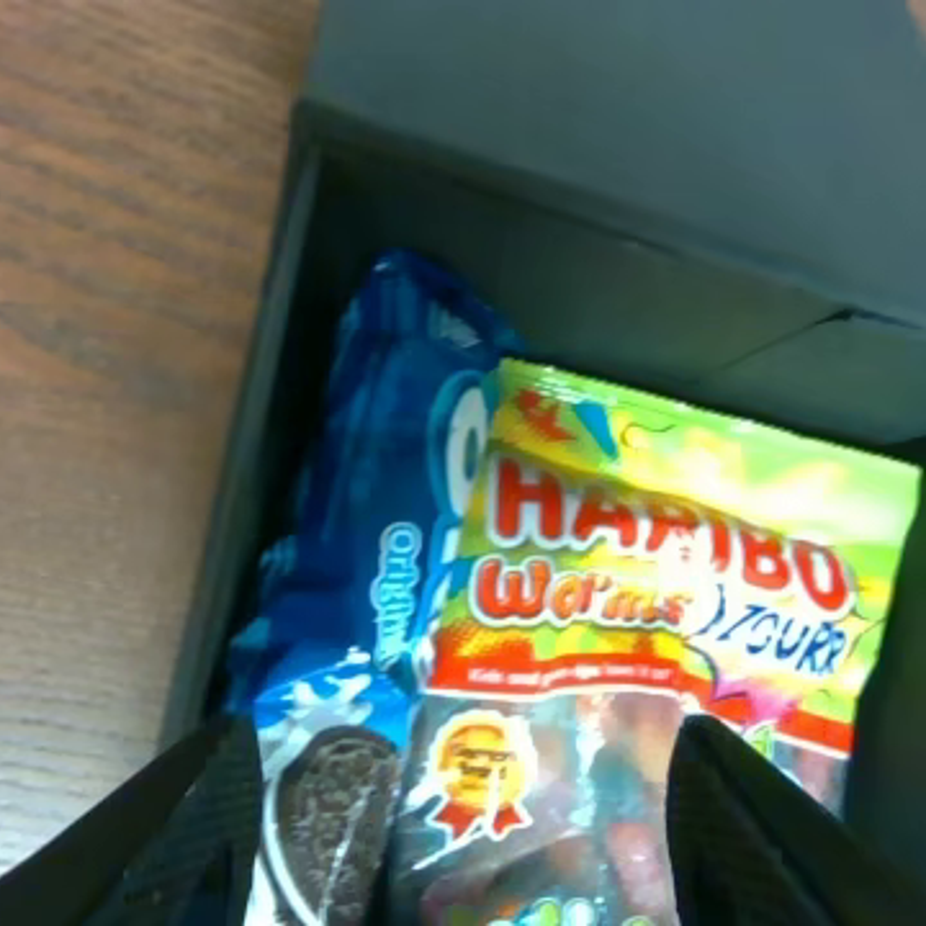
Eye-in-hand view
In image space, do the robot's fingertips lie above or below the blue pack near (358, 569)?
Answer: below
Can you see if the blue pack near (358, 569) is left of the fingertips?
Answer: yes
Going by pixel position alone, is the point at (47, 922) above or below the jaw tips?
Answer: below
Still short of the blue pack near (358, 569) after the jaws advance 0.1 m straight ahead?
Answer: no
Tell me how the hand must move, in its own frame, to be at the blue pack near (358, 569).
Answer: left 0.020 m, down 0.022 m and forward 0.074 m
